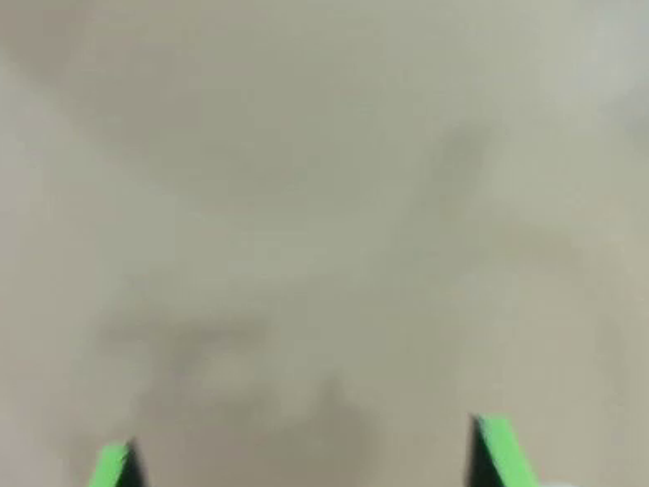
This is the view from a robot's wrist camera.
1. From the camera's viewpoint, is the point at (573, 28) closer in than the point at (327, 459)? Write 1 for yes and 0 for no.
0
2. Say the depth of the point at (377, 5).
About 14.5 in.
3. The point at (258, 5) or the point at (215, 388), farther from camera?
The point at (258, 5).
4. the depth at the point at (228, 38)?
About 13.5 in.
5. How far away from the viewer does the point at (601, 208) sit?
About 14.8 in.
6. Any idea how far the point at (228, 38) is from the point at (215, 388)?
About 8.0 in.
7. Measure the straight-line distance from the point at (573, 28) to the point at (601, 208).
About 5.4 in.
